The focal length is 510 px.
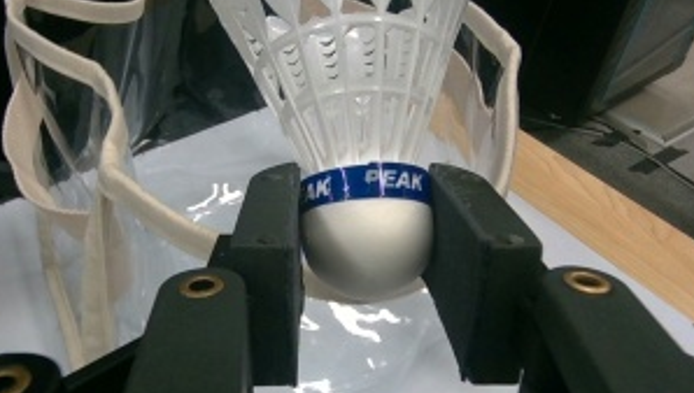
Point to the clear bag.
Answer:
[85, 229]

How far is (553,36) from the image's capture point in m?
1.48

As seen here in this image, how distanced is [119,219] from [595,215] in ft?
1.37

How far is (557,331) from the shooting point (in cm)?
6.8

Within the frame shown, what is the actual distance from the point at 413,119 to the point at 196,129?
17.21 inches

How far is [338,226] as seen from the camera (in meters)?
0.10

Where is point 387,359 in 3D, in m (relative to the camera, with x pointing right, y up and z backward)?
(0.027, -0.108, -0.332)

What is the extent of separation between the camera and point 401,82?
10.3cm

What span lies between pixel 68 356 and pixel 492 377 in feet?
1.06

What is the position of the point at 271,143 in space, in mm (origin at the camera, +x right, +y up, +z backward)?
(-75, 52, -497)

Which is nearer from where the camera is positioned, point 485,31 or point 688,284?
point 485,31

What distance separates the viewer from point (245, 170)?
1.518 feet

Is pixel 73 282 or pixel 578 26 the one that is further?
pixel 578 26

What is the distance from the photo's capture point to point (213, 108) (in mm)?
498

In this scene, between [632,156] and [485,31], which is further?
[632,156]

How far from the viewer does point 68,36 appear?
0.893 ft

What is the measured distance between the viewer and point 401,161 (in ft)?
0.34

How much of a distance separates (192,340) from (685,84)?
7.640ft

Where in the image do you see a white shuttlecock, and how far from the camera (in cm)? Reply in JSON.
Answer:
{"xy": [359, 89], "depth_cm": 10.2}
